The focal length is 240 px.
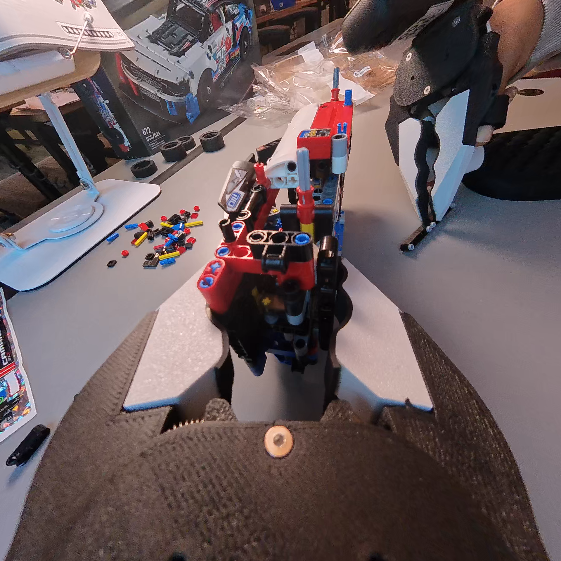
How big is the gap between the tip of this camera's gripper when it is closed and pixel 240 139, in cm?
41.9

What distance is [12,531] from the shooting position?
135 mm

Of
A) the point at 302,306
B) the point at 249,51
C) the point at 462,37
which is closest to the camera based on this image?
the point at 302,306

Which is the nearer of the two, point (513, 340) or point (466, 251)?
point (513, 340)

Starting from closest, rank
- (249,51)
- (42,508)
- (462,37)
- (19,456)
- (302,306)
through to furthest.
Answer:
1. (42,508)
2. (302,306)
3. (19,456)
4. (462,37)
5. (249,51)

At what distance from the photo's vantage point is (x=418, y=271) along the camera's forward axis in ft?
0.684

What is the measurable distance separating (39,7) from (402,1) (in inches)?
14.27

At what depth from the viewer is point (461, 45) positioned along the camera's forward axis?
0.183 metres

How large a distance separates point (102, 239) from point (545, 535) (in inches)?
17.55

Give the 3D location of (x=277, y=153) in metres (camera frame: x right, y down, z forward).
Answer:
(-0.001, -0.062, 0.115)

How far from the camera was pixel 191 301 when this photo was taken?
9.6 centimetres

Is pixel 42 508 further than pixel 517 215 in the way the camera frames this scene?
No

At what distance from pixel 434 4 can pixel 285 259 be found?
0.236m

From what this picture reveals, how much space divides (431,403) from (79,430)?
3.41 inches

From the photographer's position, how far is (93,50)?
0.295 meters

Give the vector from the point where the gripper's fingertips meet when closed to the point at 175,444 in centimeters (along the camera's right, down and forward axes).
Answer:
(-2.2, 4.9, -10.3)

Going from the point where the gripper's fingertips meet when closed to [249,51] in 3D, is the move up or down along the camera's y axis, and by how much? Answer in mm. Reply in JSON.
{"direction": "up", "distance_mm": 525}

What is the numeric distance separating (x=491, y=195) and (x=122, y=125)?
587 millimetres

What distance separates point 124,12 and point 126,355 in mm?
568

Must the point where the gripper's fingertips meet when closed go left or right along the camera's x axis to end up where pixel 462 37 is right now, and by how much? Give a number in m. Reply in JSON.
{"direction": "right", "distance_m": 0.140}

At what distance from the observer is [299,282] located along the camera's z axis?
0.302 ft

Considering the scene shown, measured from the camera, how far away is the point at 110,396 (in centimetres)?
6.2

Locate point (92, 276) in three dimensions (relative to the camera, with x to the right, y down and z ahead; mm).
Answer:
(-213, -4, 267)

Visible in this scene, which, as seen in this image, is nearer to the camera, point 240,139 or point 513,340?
point 513,340

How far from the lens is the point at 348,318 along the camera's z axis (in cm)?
9.0

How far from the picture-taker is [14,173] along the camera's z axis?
2.594m

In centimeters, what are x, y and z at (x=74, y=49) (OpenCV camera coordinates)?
(-23.6, -26.5, 27.0)
